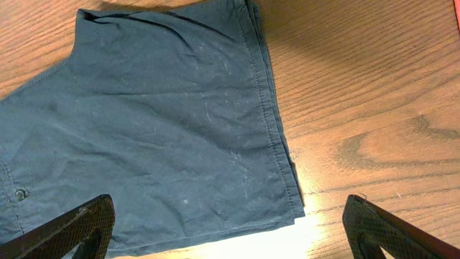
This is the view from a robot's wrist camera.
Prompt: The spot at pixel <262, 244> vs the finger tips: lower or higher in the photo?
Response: Lower.

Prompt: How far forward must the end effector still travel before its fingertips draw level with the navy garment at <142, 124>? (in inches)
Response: 8.3 in.

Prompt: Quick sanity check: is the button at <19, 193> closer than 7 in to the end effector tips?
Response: Nope.

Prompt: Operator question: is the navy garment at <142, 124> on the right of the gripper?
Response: Nope.

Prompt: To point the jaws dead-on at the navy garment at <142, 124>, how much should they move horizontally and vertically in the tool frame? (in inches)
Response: 4.5 in left / 2.1 in down.

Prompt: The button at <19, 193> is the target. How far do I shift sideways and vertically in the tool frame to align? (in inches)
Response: 13.0 in left / 6.8 in down.

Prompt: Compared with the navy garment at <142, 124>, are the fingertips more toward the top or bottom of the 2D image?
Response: Bottom.

